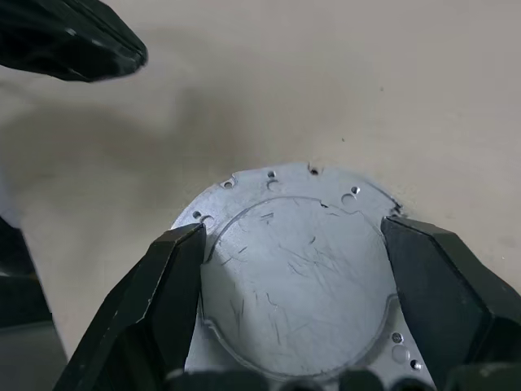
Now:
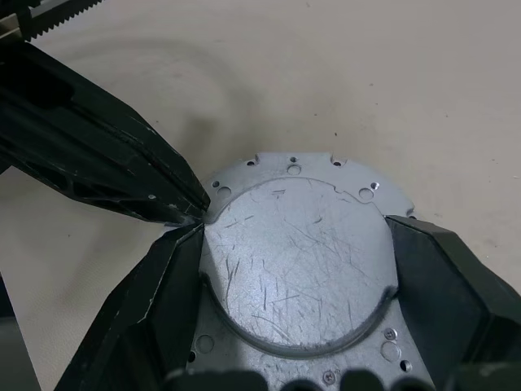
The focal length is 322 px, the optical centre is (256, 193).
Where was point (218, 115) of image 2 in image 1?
[192, 85]
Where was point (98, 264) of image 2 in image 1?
[75, 215]
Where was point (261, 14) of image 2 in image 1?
out of view
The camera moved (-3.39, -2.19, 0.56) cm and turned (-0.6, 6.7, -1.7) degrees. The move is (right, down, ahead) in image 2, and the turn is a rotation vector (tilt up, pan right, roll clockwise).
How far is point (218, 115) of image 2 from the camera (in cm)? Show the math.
Same point in image 1: (192, 85)
Lens distortion: small
Corrected for the turn = (192, 85) rotated by (0.6, -6.7, 1.7) degrees = (155, 75)
Parallax in x = 155 - 218 = -63 px
Pixels from centre = 155 - 256 = -101 px
Depth = (focal length * move right - pixels from centre * move ahead) / parallax = (322 * (-3.39) - (-101) * 0.56) / (-63) = (-1091.58 - (-56.56)) / (-63) = -1035.02 / (-63) = 16.4 cm
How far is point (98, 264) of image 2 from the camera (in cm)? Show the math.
Same point in image 1: (75, 215)
Lens distortion: small
Corrected for the turn = (75, 215) rotated by (0.6, -6.7, 1.7) degrees = (21, 207)
Parallax in x = 21 - 98 = -77 px
Pixels from centre = 21 - 256 = -235 px
Depth = (focal length * move right - pixels from centre * move ahead) / parallax = (322 * (-3.39) - (-235) * 0.56) / (-77) = (-1091.58 - (-131.6)) / (-77) = -959.98 / (-77) = 12.5 cm
